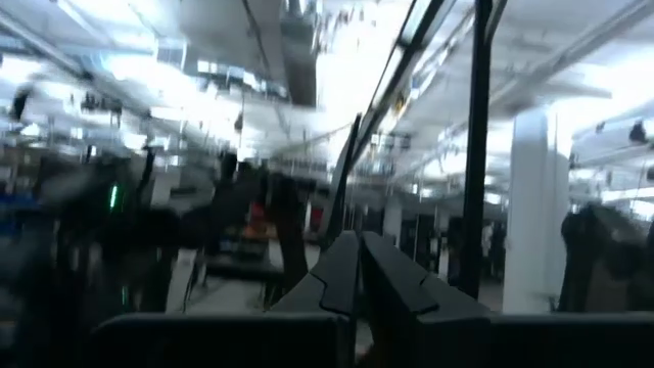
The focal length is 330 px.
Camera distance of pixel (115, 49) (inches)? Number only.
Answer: 143.1
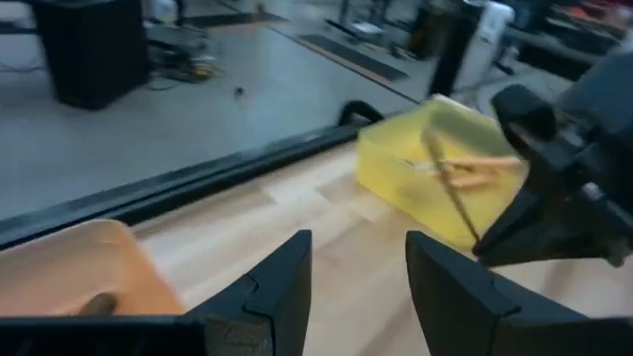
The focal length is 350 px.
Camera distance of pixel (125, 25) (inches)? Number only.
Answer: 85.7
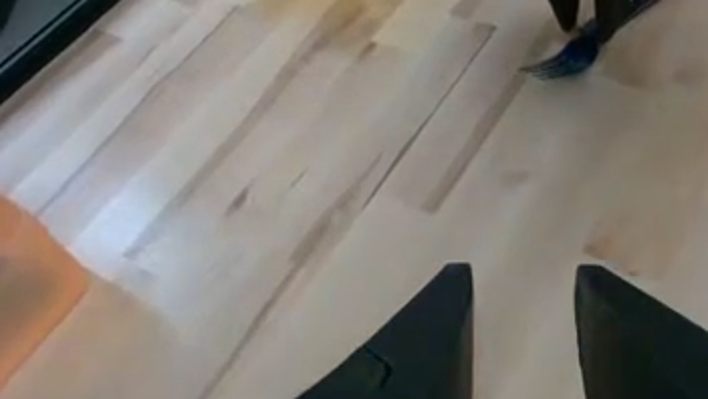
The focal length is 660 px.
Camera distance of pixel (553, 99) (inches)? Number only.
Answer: 16.0
